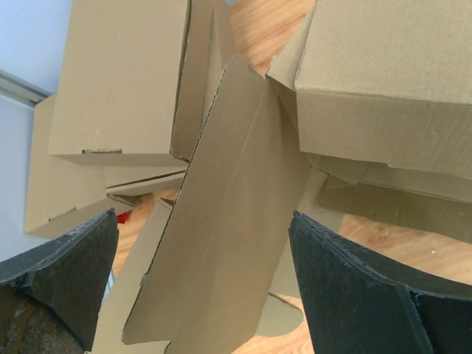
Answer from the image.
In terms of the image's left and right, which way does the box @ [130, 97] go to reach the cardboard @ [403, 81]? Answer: right
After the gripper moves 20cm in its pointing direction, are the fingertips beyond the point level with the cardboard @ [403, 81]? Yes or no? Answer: yes
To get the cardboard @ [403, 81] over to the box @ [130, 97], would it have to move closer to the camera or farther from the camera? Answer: farther
